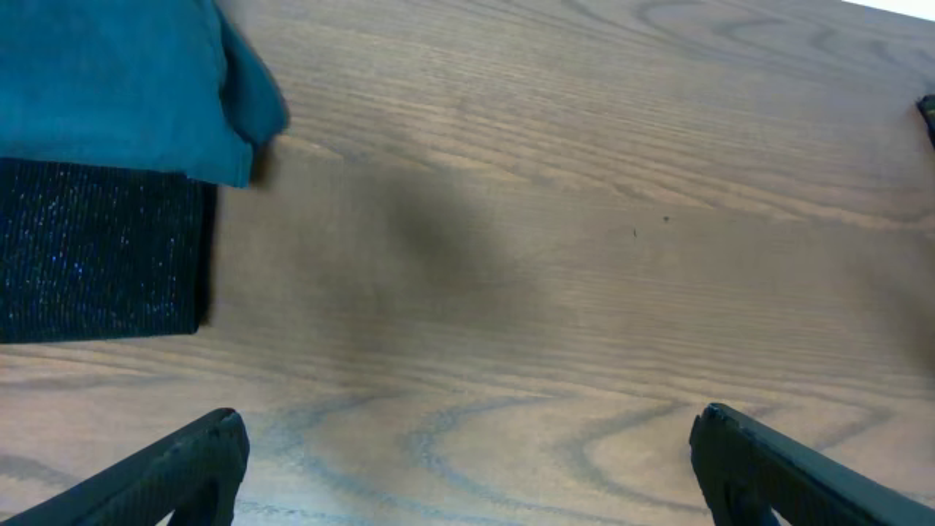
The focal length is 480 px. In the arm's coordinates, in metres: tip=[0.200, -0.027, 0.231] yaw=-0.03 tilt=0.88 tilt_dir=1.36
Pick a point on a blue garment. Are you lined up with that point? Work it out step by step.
Blue garment: at (138, 88)
Going straight down, the gripper lands at: (390, 453)
Gap right in the image ~ -0.164 m
Gap up in the image ~ 0.187 m
Image right, in the arm's axes = (cos(yaw), sin(yaw)) = (cos(-0.03), sin(-0.03)) = (1.000, -0.030)
Image up, in the arm's axes = (-sin(yaw), cos(yaw)) = (0.030, 1.000)
Move = gap right * image right + gap up * image up = -0.164 * (1.000, -0.030) + 0.187 * (0.030, 1.000) = (-0.158, 0.192) m
Target = tip + move = (0.200, -0.027) + (-0.158, 0.192) = (0.042, 0.165) m
Length of the move = sqrt((-0.158)**2 + 0.192**2) = 0.249 m
Lined up (within 0.02 m)? 0.249 >= 0.02, so no
